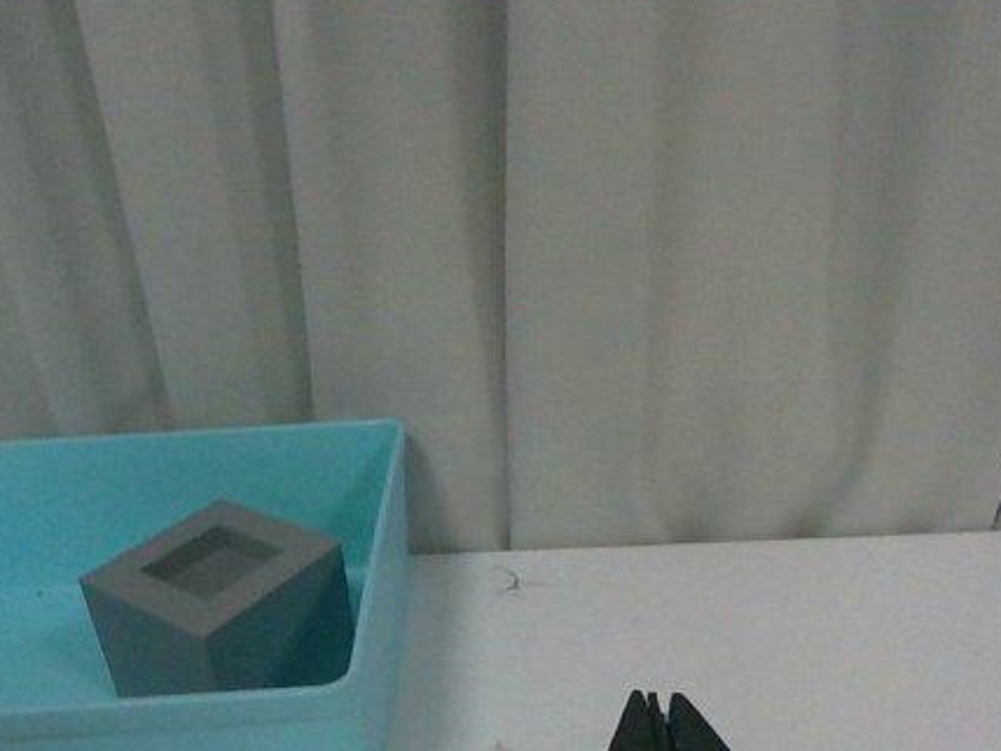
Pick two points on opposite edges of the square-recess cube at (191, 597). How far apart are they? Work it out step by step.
Physical size ≈ 12.4 cm
Edge pixels: (88, 605), (347, 587)
Size in pixels = √((347 - 88)² + (605 - 587)²) = 260 px
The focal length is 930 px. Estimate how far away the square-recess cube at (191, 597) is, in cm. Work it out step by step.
Distance from the camera = focal length × physical size / size in pixels = 930 × 12.4 / 260 = 44.4 cm
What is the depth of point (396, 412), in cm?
55.5
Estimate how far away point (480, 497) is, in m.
0.595
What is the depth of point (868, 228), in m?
0.503
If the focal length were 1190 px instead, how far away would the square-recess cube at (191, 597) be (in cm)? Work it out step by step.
Distance from the camera = focal length × physical size / size in pixels = 1190 × 12.4 / 260 = 56.8 cm
